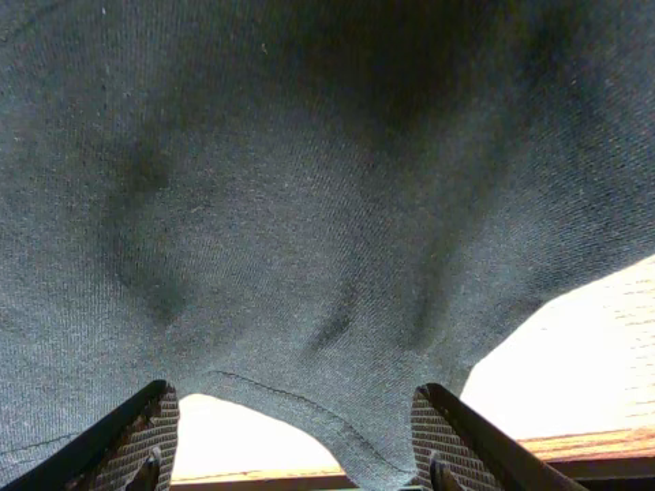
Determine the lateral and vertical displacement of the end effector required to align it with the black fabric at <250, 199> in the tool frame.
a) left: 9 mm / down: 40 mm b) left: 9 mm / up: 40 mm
b
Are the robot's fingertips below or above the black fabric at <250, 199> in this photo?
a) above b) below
b
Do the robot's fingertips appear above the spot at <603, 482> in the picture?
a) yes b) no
a
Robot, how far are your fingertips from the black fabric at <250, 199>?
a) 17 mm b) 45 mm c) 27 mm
b
